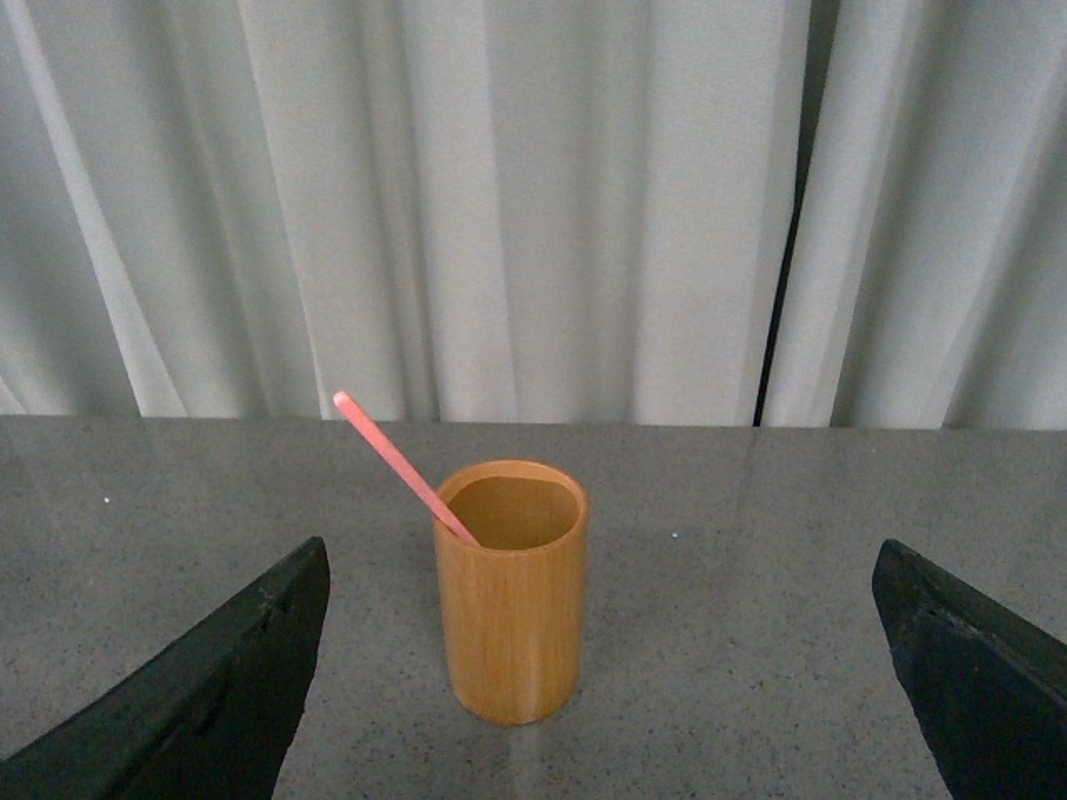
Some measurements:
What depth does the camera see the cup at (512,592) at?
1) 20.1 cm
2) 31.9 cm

2

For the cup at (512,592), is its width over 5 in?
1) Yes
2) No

2

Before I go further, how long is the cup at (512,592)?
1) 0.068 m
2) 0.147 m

2

